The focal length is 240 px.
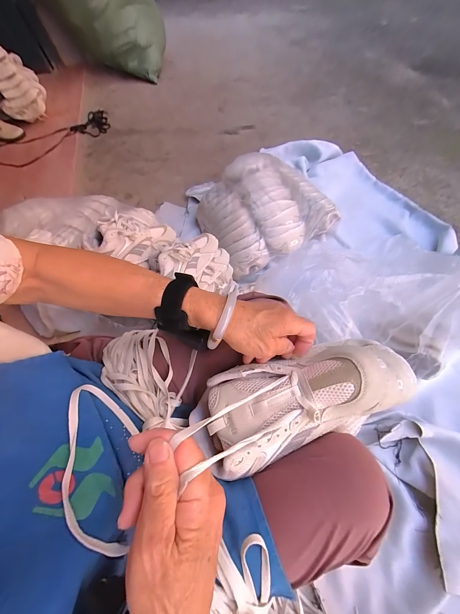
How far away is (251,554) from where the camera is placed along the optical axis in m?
0.222

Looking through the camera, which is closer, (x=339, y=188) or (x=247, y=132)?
(x=339, y=188)

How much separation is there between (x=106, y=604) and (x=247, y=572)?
12.4 cm

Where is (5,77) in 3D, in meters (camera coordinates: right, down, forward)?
(-1.195, -1.218, 1.271)

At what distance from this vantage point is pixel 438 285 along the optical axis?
0.521 m

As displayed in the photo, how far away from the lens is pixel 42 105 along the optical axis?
1380mm

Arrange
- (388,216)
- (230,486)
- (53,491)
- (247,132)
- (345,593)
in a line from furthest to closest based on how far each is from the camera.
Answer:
(247,132), (388,216), (345,593), (230,486), (53,491)

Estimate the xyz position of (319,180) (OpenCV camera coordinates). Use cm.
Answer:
(41.1, -57.9, 109.5)

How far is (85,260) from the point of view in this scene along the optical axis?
24.2 centimetres

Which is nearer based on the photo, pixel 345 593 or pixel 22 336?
pixel 22 336

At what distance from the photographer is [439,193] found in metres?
1.064

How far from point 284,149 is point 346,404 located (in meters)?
1.247

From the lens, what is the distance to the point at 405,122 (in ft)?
4.429

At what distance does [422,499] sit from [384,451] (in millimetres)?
108

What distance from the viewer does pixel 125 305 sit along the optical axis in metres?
0.251

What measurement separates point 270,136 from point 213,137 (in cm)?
30.9

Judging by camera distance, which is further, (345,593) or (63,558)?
(345,593)

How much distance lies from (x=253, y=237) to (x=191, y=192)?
480mm

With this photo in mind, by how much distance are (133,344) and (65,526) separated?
0.672 ft

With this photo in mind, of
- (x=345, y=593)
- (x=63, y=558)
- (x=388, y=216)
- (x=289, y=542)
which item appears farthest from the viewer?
(x=388, y=216)

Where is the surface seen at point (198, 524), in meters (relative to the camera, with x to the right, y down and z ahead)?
(-0.019, 0.134, 0.147)

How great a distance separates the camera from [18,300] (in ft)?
0.815

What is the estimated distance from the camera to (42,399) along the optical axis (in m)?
0.234
